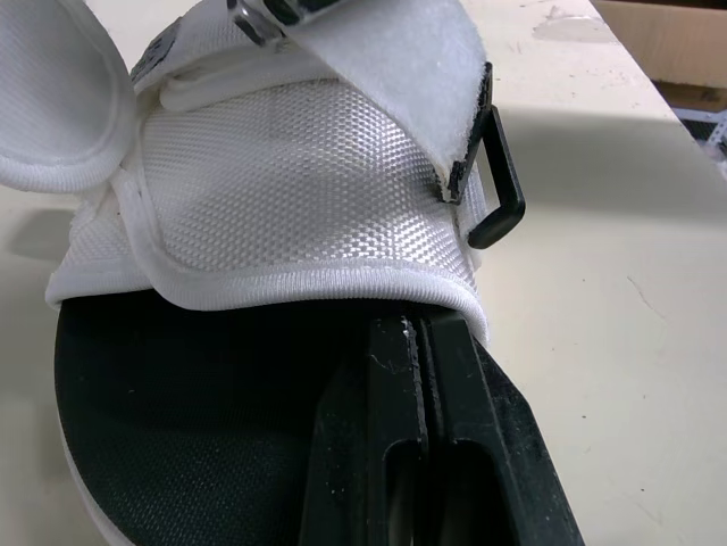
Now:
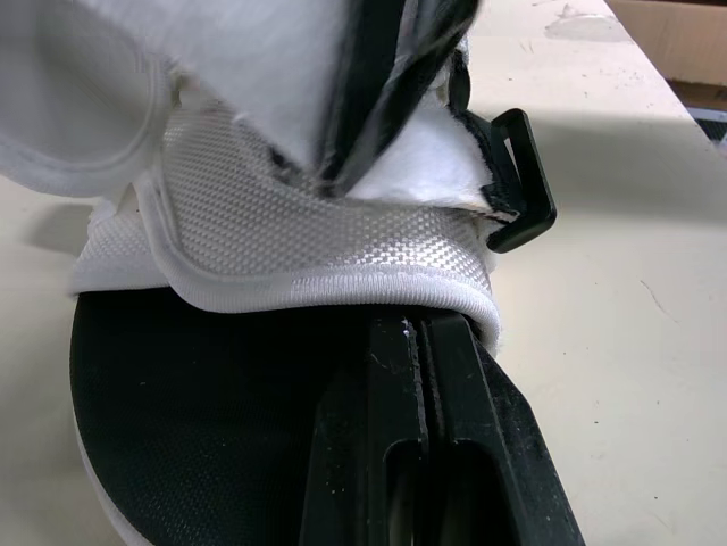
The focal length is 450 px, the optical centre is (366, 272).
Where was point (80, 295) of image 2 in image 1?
[63, 302]
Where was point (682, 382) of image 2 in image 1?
[670, 376]
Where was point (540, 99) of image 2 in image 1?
[528, 98]
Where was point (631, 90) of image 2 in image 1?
[617, 89]
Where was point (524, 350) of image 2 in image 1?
[511, 347]
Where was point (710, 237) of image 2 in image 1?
[697, 232]
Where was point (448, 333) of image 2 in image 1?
on the gripper
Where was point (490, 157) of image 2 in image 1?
moved
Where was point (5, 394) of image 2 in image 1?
out of view
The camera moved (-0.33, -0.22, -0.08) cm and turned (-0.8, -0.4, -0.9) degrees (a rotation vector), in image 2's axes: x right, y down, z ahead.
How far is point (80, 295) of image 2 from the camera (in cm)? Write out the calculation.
Same point in image 1: (63, 302)
Lens distortion: small
With the camera's turn undone = (63, 302) rotated by (0.8, 0.4, 0.9) degrees = (67, 291)
Parallax in x = 67 - 80 = -13 px
Pixels from centre = 67 - 366 = -299 px
Depth = (focal length * move right - pixels from centre * move ahead) / parallax = (450 * (-0.33) - (-299) * (-0.08)) / (-13) = (-148.5 - 23.92) / (-13) = -172.42 / (-13) = 13.3 cm
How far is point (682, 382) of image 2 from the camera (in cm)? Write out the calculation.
Same point in image 1: (670, 376)
Lens distortion: small
With the camera's turn undone = (670, 376) rotated by (0.8, 0.4, 0.9) degrees = (672, 375)
Parallax in x = 672 - 682 = -10 px
Pixels from centre = 672 - 366 = 306 px
Depth = (focal length * move right - pixels from centre * move ahead) / parallax = (450 * (-0.33) - 306 * (-0.08)) / (-10) = (-148.5 - (-24.48)) / (-10) = -124.02 / (-10) = 12.4 cm
